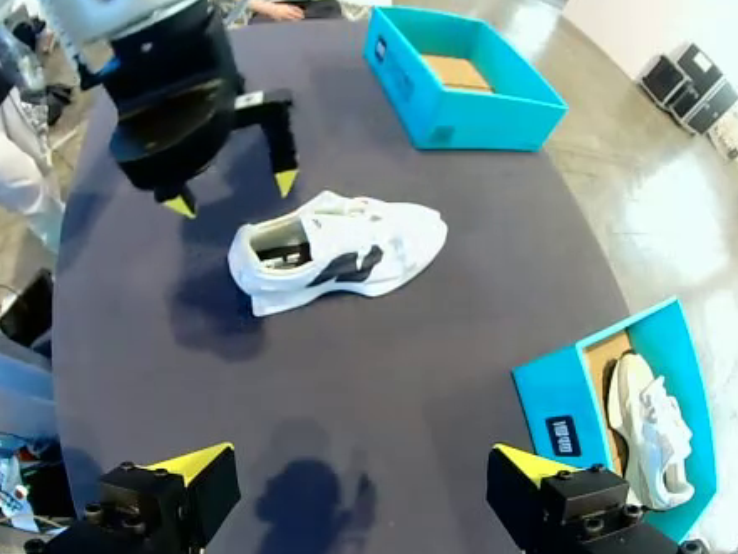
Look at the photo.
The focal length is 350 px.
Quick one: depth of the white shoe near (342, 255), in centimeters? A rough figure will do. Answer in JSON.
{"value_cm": 39}

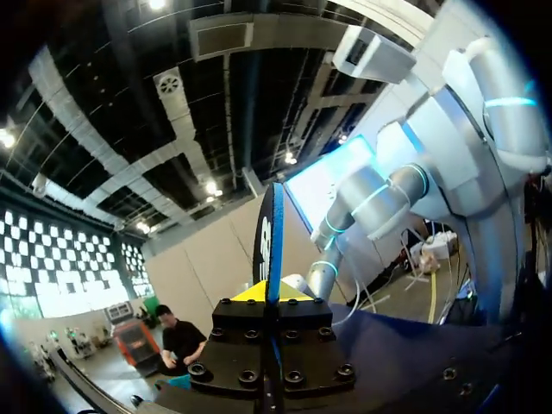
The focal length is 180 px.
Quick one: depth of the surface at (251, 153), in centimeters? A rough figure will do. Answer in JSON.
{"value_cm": 569}

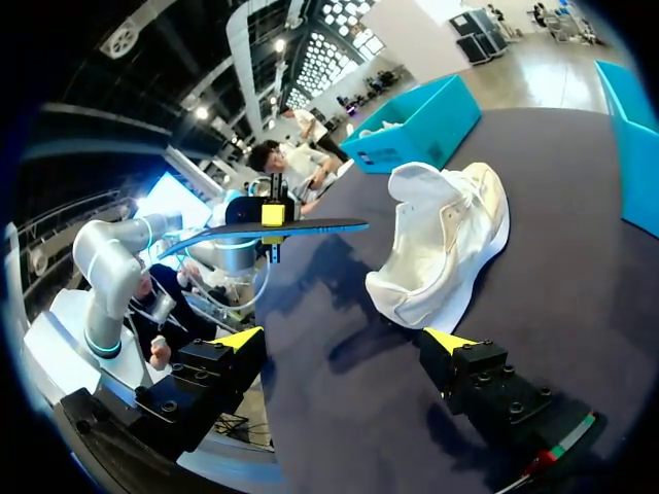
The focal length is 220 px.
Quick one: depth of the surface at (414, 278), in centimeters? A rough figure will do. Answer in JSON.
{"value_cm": 25}

